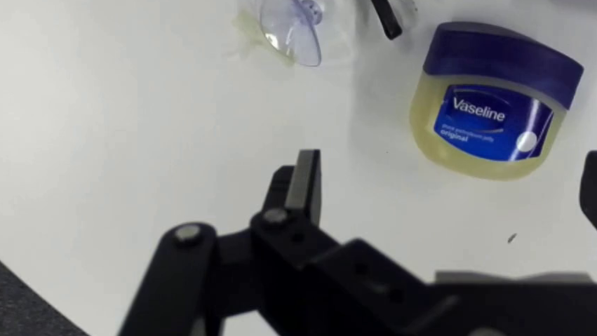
the Vaseline jar how wide
a. 6.8 cm
b. 14.0 cm
a.
